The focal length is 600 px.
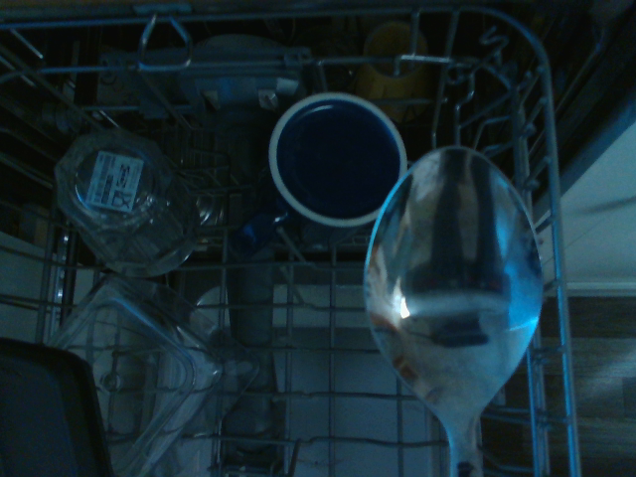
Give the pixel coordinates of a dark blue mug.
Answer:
(338, 159)

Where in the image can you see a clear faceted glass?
(130, 204)

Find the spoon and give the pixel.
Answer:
(451,288)

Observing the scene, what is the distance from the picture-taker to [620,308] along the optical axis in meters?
0.698

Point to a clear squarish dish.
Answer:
(138, 369)
